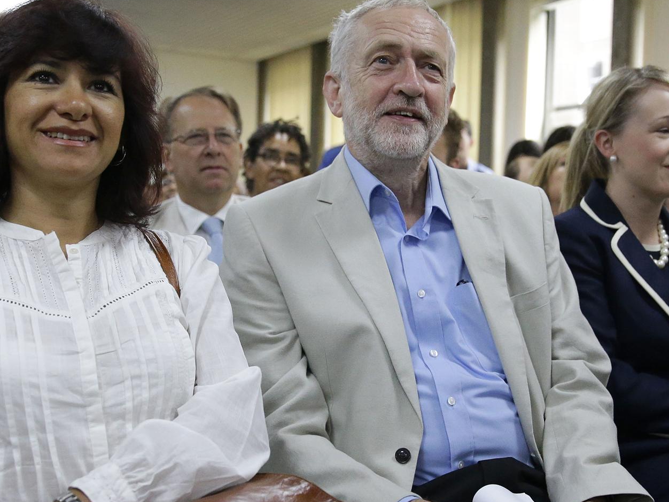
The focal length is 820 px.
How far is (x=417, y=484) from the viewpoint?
152cm

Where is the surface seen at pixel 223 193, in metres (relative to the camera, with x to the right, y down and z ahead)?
(-0.42, -0.22, 3.07)

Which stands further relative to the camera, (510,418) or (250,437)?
(510,418)

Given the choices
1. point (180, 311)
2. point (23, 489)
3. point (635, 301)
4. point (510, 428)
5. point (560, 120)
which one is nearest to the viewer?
point (23, 489)

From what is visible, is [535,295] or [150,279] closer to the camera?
[150,279]

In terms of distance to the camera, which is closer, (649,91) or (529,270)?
(529,270)

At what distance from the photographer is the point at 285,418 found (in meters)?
1.47

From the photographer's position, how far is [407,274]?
1655mm

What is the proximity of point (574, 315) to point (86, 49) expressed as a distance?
1.10m

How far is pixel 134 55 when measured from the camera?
142 centimetres

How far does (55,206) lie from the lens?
4.49ft

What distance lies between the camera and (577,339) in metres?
1.72

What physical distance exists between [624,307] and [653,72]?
67 centimetres

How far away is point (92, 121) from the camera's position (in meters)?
1.35

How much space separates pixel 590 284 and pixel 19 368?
4.28ft

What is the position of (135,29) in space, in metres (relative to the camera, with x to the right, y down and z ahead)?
(-0.36, -0.40, 1.46)

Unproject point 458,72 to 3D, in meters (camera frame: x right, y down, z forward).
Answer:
(1.07, -1.56, 7.35)

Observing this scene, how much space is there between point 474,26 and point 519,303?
5861 millimetres

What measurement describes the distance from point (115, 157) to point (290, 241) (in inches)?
15.2

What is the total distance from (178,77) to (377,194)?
7883 mm

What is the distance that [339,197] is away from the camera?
1.71m

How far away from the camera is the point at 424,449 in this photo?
1.53 metres

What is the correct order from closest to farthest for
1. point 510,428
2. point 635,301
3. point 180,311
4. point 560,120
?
1. point 180,311
2. point 510,428
3. point 635,301
4. point 560,120
